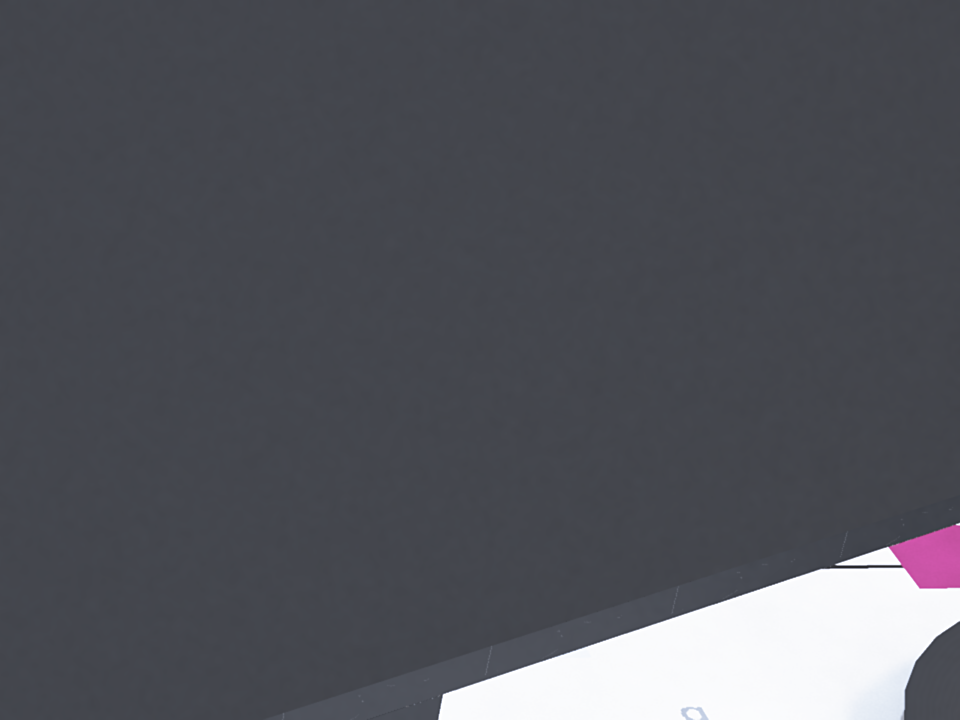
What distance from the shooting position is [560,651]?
826mm

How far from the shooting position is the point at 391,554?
762 millimetres

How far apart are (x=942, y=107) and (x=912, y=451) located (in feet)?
0.369

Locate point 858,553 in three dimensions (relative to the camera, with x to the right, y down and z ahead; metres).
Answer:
(0.108, 0.055, 0.900)

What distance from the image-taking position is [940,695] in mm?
1098

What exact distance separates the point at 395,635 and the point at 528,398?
0.067 metres

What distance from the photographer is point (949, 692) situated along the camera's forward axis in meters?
1.102

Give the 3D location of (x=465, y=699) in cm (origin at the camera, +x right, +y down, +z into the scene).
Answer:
(-0.5, 11.5, 107.5)

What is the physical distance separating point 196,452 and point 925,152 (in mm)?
235

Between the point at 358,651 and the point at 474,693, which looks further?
the point at 474,693

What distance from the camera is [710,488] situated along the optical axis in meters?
0.837

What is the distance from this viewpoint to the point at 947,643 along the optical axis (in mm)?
1127

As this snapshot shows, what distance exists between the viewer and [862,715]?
1.108 meters

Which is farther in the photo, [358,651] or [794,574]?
[794,574]

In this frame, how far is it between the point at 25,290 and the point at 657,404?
21.2cm

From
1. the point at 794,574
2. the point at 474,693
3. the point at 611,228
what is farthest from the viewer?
the point at 474,693

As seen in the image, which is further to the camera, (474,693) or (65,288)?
(474,693)

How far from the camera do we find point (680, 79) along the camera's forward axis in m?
0.753

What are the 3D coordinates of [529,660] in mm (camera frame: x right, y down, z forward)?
(13, 78, 819)

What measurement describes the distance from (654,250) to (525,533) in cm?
7.9

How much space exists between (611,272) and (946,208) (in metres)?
0.126

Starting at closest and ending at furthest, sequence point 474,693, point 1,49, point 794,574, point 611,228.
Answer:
point 1,49 → point 611,228 → point 794,574 → point 474,693

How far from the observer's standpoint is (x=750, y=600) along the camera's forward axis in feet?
3.828
